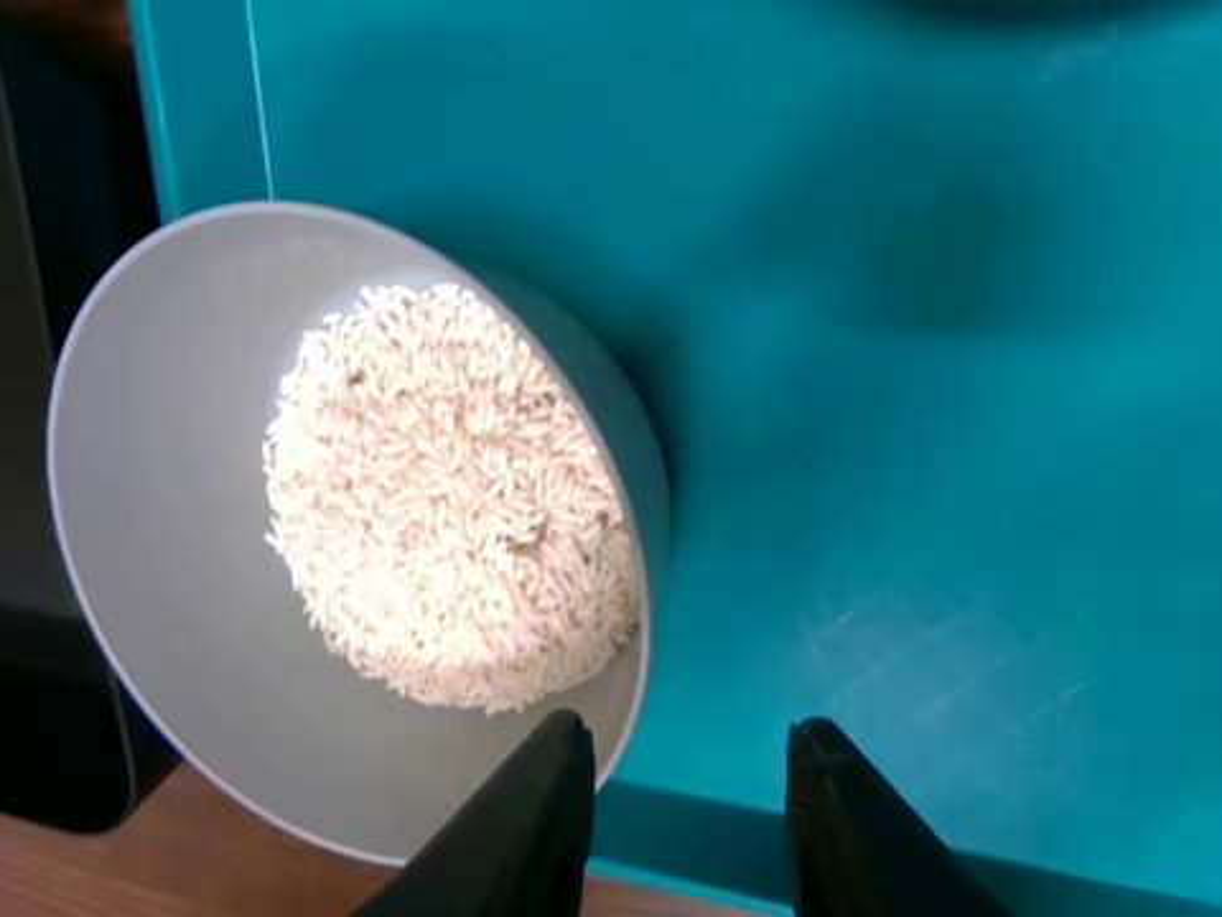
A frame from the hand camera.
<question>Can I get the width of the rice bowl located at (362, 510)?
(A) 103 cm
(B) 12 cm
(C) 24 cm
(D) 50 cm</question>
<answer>(B) 12 cm</answer>
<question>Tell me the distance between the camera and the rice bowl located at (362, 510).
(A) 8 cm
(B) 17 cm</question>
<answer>(B) 17 cm</answer>
